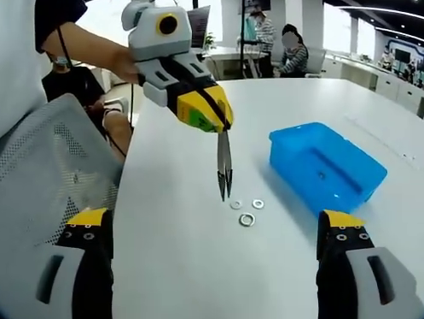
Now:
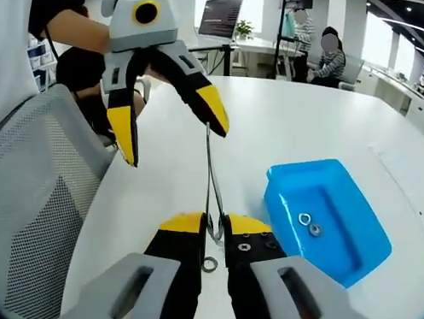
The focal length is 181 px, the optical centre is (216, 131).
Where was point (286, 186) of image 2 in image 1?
[287, 145]
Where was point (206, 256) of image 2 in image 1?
[242, 215]
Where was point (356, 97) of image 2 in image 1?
[325, 82]
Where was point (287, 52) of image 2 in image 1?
[252, 55]
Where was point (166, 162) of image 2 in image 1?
[178, 154]
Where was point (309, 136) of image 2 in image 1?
[290, 115]
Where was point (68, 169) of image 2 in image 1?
[83, 176]
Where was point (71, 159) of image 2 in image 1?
[86, 165]
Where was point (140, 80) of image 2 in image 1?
[118, 101]
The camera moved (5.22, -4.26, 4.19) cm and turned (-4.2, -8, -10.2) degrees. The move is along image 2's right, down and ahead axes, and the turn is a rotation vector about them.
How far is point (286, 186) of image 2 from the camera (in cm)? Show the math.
Match in image 1: (287, 145)
Lens distortion: too large to triangulate
Depth ~ 22.5 cm
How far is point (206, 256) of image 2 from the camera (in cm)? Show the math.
Match in image 1: (242, 215)
Lens distortion: too large to triangulate
Depth ~ 16.1 cm
